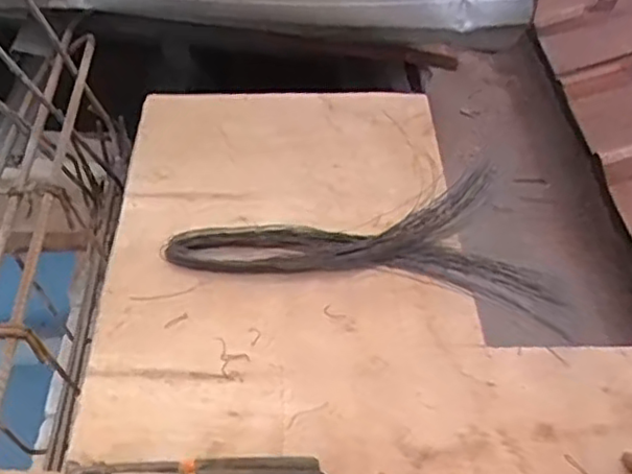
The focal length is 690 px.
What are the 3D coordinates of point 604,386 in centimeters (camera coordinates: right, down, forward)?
(29.7, 15.4, 72.0)

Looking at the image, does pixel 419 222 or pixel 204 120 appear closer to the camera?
pixel 419 222

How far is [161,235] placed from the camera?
0.83 meters

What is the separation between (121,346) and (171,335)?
0.05m

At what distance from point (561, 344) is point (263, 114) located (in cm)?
51.3

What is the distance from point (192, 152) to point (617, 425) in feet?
1.98

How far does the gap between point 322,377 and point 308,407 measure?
36 millimetres

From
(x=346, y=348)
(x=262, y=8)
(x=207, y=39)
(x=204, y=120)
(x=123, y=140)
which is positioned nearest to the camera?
(x=346, y=348)

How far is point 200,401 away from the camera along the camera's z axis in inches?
27.06

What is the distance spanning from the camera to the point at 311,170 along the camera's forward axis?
92.5 centimetres

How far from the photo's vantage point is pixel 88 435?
65.8 centimetres

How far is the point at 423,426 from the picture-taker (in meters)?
0.68

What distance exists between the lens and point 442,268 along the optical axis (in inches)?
31.86

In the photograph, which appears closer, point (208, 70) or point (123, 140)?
point (123, 140)

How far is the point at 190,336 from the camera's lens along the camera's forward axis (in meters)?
0.74

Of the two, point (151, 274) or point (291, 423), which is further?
point (151, 274)

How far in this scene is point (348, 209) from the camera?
2.913ft

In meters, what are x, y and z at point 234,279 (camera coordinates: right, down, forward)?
(-0.093, 0.048, 0.785)

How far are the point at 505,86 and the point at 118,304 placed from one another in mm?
1336

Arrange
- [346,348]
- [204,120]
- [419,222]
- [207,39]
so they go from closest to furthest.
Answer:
[346,348]
[419,222]
[204,120]
[207,39]

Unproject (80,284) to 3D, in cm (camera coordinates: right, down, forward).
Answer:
(-39.8, 8.0, 116.0)

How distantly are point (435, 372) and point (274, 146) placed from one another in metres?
0.39

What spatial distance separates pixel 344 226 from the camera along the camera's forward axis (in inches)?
33.89
